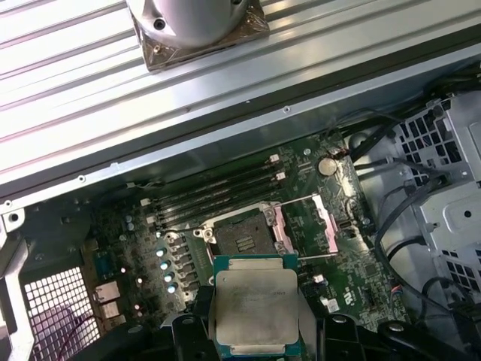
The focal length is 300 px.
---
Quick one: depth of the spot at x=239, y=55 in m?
0.366m
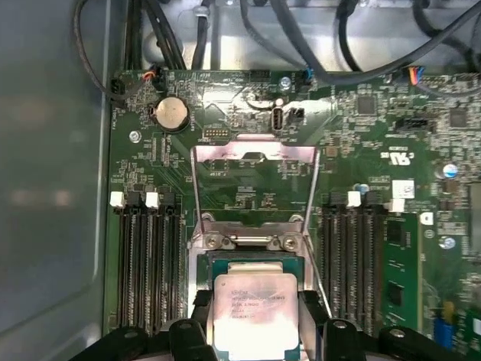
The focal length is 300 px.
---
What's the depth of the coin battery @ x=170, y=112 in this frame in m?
0.187m
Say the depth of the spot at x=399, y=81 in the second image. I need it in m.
0.193m
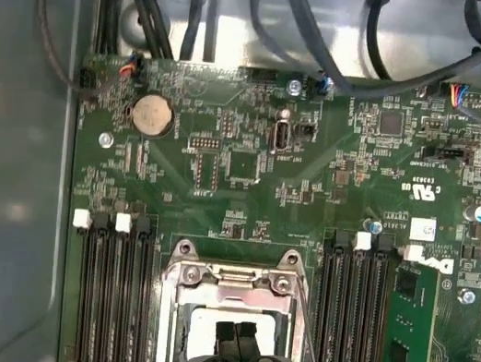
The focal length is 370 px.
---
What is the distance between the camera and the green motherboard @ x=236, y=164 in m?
0.190m
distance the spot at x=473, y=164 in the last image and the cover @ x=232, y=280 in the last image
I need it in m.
0.138m
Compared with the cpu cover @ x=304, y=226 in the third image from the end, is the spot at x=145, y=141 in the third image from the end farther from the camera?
no
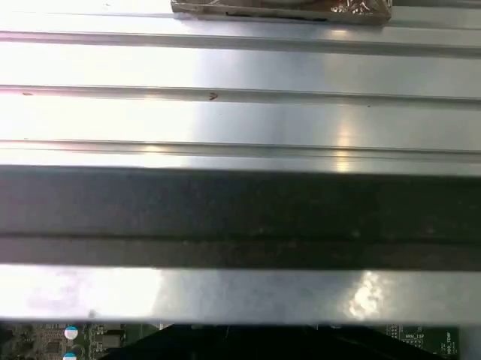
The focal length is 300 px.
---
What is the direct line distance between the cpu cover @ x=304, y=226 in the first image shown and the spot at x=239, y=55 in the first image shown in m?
0.221m
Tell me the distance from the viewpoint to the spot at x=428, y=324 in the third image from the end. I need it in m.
0.182m
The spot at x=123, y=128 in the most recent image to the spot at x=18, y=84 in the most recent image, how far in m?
0.082m
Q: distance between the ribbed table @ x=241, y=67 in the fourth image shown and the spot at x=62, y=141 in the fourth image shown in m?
0.143m
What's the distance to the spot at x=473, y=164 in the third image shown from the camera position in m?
0.196m
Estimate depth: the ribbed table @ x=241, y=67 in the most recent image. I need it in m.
0.224m
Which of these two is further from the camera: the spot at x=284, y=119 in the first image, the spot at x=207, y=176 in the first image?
the spot at x=207, y=176 in the first image
